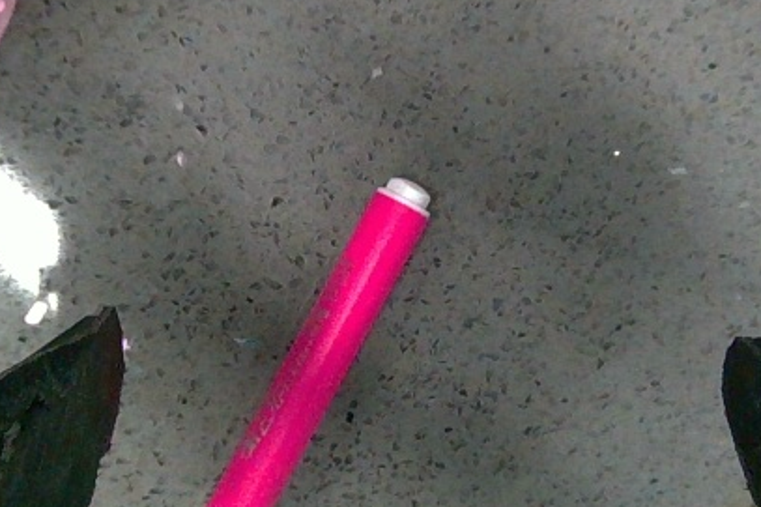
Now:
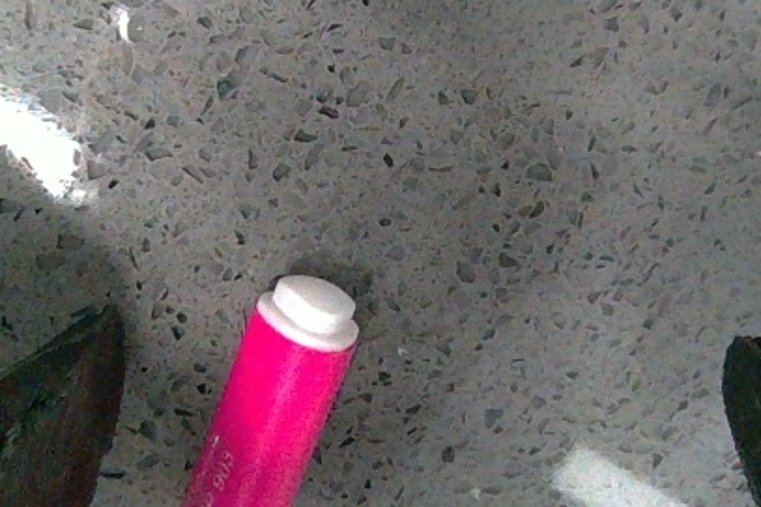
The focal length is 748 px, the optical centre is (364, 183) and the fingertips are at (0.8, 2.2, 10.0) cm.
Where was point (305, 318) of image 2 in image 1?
[406, 193]
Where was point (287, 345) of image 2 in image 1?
[394, 204]
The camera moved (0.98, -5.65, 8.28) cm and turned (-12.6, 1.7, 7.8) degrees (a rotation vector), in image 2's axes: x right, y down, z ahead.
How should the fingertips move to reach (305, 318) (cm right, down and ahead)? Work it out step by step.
Same point in image 1: (406, 193)
Lens distortion: small
With the camera's turn undone = (406, 193) rotated by (12.6, -1.7, -7.8) degrees = (374, 22)
Disparity in y = 22 - 318 = -296 px
Pixels from centre = 22 - 183 = -161 px
Depth = (focal length · move down - pixels from centre · move ahead) / disparity = (748 · (-5.65) - (-161) · 8.28) / (-296) = (-4226.2 - (-1333.08)) / (-296) = -2893.12 / (-296) = 9.8 cm
Right of the camera = (x - centre x) · depth / focal length = (305 - 364) · 9.8 / 748 = -0.8 cm
Down from the camera = (y - centre y) · depth / focal length = (318 - 183) · 9.8 / 748 = 1.8 cm
Offset = (right, down, depth) - fingertips = (-0.8, 1.8, 9.8) - (0.8, 2.2, 10.0) = (-1.6, -0.4, -0.2) cm
Would the fingertips close on that exact spot? yes
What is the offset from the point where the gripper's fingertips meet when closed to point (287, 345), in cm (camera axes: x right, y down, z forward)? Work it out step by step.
Same point in image 1: (394, 204)
Lens distortion: small
With the camera's turn undone = (394, 204) rotated by (12.6, -1.7, -7.8) degrees = (363, 35)
Disparity in y = 35 - 345 = -310 px
Pixels from centre = 35 - 183 = -148 px
Depth = (focal length · move down - pixels from centre · move ahead) / disparity = (748 · (-5.65) - (-148) · 8.28) / (-310) = (-4226.2 - (-1225.44)) / (-310) = -3000.76 / (-310) = 9.7 cm
Right of the camera = (x - centre x) · depth / focal length = (287 - 364) · 9.7 / 748 = -1.0 cm
Down from the camera = (y - centre y) · depth / focal length = (345 - 183) · 9.7 / 748 = 2.1 cm
Offset = (right, down, depth) - fingertips = (-1.0, 2.1, 9.7) - (0.8, 2.2, 10.0) = (-1.8, -0.1, -0.3) cm
Would the fingertips close on that exact spot? yes
